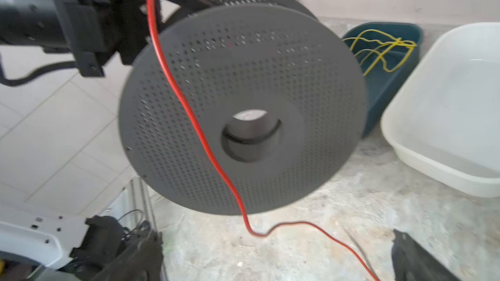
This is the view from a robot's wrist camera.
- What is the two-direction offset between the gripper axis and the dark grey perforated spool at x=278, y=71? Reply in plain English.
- The in-plane displacement from the gripper axis to the dark grey perforated spool at x=278, y=71 amounts to 0.005 m right and 0.039 m up.
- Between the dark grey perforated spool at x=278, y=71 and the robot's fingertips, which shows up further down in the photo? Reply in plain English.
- In the photo, the robot's fingertips appear further down.
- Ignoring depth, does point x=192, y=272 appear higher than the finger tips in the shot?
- No.
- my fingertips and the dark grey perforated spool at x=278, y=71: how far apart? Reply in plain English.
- The gap between the jaw tips and the dark grey perforated spool at x=278, y=71 is about 0.102 m.
